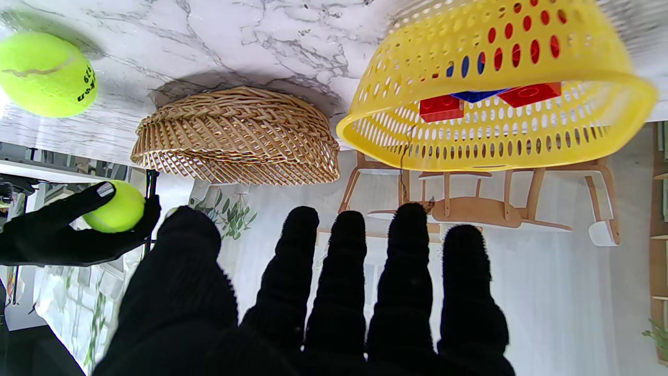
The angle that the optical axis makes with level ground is 8 deg.
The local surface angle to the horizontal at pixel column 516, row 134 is 74 deg.
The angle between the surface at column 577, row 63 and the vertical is 20 deg.
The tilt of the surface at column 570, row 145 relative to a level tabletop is 78 deg.
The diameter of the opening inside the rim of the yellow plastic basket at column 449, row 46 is 16.9 centimeters.
